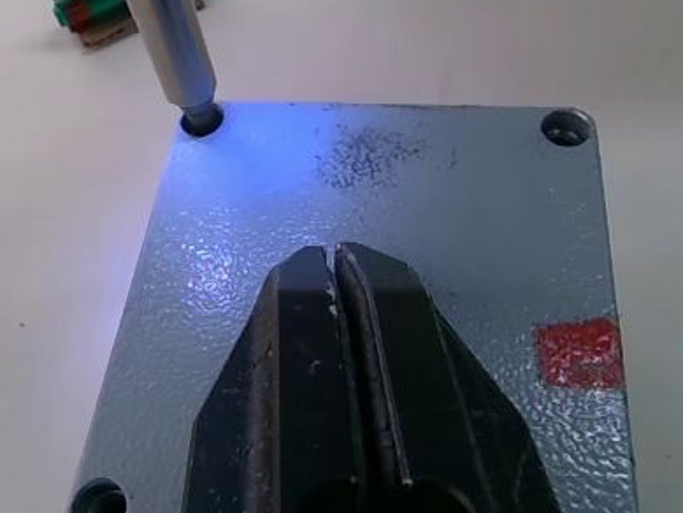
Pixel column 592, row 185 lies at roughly 11.5 cm from the camera.
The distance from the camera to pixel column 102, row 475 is 9.3 cm.
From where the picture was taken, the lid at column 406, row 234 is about 11.3 cm away.
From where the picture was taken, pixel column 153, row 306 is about 10.8 cm away.
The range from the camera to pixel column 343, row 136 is 12.4 cm.
